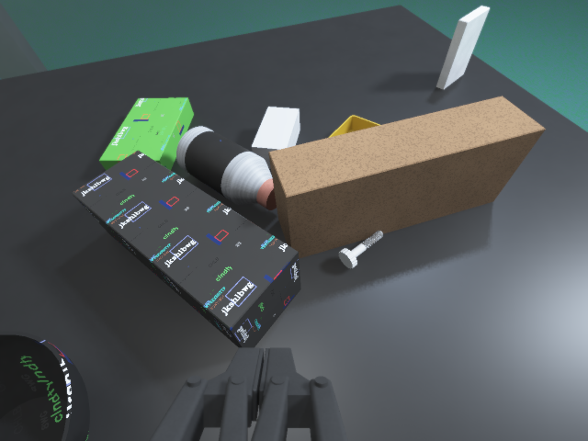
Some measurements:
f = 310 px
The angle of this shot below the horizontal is 53 degrees.
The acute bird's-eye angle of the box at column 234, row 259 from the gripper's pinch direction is 38 degrees.
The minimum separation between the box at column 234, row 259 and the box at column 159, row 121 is 0.028 m.
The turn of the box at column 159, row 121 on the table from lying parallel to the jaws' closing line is 87 degrees.
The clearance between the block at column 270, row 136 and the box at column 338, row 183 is 0.069 m.
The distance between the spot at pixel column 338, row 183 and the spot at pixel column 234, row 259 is 0.096 m.
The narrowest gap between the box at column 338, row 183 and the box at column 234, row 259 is 0.019 m.
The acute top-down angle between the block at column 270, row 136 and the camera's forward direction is 15 degrees.
